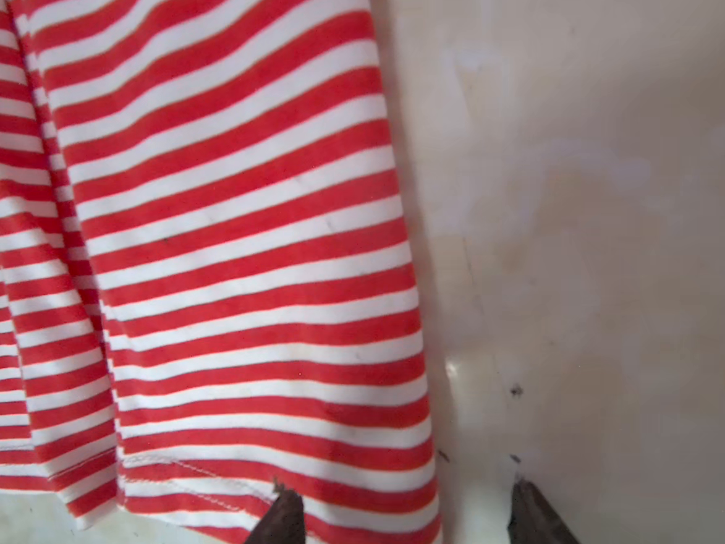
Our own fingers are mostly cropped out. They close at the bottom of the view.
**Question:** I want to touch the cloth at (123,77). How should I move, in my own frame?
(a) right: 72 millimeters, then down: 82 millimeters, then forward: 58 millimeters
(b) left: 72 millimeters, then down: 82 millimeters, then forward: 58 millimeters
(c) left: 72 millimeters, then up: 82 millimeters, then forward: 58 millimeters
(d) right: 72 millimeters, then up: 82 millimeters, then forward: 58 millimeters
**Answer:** c

